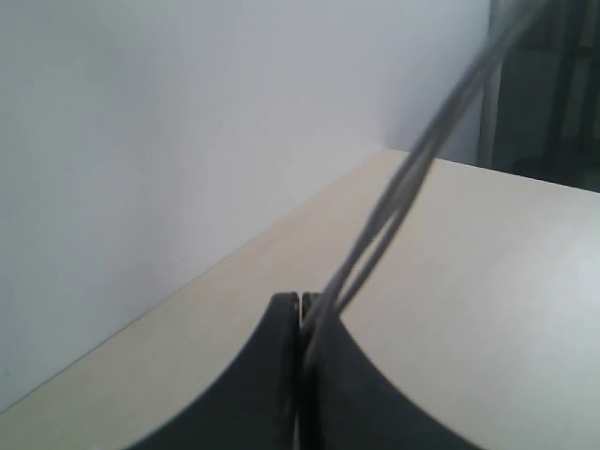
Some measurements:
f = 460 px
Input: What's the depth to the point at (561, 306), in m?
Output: 0.585
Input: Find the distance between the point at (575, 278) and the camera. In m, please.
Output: 0.623
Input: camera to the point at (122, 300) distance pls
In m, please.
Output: 0.610
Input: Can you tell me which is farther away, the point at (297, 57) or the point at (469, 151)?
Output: point at (469, 151)
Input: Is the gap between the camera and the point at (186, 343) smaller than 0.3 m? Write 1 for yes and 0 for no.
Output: 0
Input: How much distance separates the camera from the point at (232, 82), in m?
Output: 0.634
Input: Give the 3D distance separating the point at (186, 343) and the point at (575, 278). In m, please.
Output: 0.523
